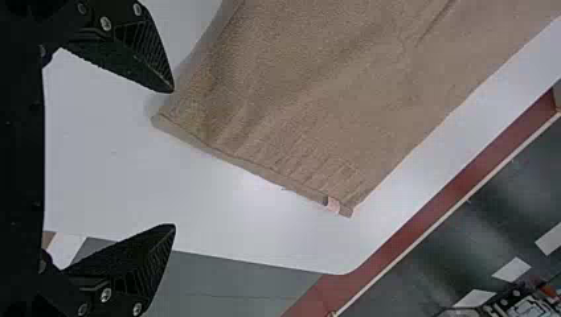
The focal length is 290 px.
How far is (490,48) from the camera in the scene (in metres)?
0.362

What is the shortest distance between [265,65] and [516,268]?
25.717 feet

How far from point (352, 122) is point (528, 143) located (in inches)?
118.97

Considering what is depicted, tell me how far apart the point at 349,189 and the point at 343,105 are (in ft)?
0.482

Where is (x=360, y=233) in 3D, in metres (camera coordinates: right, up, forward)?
(0.139, -0.140, 0.526)

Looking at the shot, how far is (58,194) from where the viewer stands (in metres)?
0.265

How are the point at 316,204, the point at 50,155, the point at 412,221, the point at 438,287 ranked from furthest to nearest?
the point at 438,287 → the point at 412,221 → the point at 316,204 → the point at 50,155

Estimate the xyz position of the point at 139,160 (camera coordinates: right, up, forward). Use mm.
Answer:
(-142, -3, 279)

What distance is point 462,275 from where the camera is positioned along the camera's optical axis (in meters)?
4.464

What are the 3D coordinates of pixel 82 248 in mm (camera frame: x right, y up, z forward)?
(-881, -401, 1241)

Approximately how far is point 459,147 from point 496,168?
264.1 cm

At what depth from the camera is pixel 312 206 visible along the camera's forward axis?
1.388ft

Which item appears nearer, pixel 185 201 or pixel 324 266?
pixel 185 201

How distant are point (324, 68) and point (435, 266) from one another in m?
4.070

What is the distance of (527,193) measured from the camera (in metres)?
3.358

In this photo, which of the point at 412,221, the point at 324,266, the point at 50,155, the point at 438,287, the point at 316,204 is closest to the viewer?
the point at 50,155

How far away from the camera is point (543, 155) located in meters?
2.843

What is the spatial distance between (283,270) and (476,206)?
2.188 metres

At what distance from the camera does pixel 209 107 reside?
0.899ft

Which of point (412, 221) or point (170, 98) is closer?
point (170, 98)

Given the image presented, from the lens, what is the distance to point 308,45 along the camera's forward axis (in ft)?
0.916

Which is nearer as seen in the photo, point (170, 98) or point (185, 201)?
point (170, 98)

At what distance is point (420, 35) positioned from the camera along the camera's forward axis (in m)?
0.316
